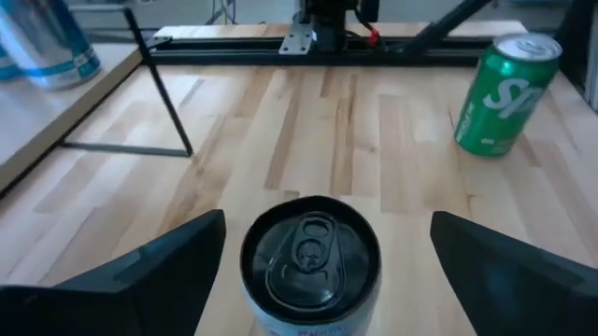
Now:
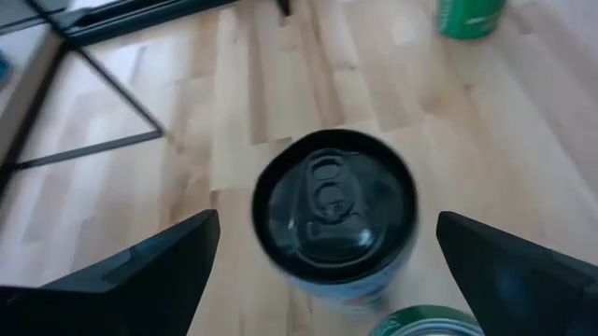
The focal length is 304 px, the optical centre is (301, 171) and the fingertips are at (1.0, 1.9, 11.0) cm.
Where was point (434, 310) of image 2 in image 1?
out of view
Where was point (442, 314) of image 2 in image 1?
out of view
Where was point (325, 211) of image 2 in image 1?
[301, 260]
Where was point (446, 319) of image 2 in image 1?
out of view
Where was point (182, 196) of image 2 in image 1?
[185, 215]
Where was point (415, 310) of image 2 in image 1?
out of view
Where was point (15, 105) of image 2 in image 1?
[89, 97]
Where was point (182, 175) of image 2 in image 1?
[193, 195]
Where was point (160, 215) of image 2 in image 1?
[161, 224]
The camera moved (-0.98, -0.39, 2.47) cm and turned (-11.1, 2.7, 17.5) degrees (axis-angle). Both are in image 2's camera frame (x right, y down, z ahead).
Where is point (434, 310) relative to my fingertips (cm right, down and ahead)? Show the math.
In image 1: out of view, so can't triangulate
Depth by eye ≈ 11.5 cm
Right of the camera = (x − centre x) × depth / focal length = (434 − 301) × 11.5 / 304 = 5.0 cm
Down from the camera = (y − centre y) × depth / focal length = (310 − 171) × 11.5 / 304 = 5.3 cm
Offset = (right, down, depth) − fingertips = (5.0, 5.3, 11.5) − (1.0, 1.9, 11.0) = (4.0, 3.4, 0.5) cm
Is that point where the fingertips would close? no
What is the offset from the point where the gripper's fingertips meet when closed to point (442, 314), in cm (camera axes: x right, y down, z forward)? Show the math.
In image 1: out of view, so can't triangulate
Depth by eye ≈ 11.2 cm
Right of the camera = (x − centre x) × depth / focal length = (442 − 301) × 11.2 / 304 = 5.2 cm
Down from the camera = (y − centre y) × depth / focal length = (314 − 171) × 11.2 / 304 = 5.3 cm
Offset = (right, down, depth) − fingertips = (5.2, 5.3, 11.2) − (1.0, 1.9, 11.0) = (4.2, 3.4, 0.2) cm
Is that point where the fingertips would close? no
